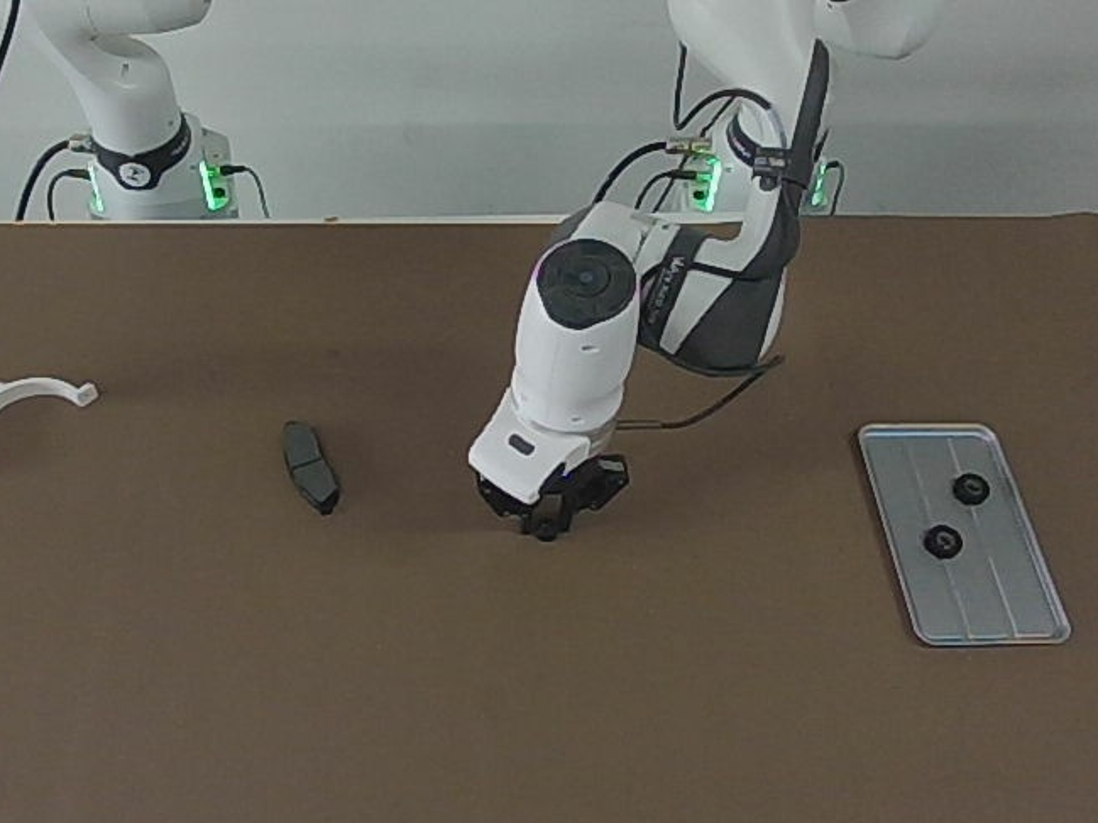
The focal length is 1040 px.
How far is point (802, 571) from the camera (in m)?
0.978
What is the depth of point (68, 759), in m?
0.861
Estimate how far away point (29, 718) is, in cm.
88.1
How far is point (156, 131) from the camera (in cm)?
125.4
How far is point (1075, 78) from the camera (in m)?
1.893
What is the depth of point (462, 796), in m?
0.851
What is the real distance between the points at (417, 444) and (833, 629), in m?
0.433
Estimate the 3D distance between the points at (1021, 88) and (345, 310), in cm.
144.6
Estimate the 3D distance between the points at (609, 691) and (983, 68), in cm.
151.2
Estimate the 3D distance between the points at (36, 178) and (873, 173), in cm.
153.7
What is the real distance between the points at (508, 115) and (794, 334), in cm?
93.8
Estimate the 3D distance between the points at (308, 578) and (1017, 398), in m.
0.762
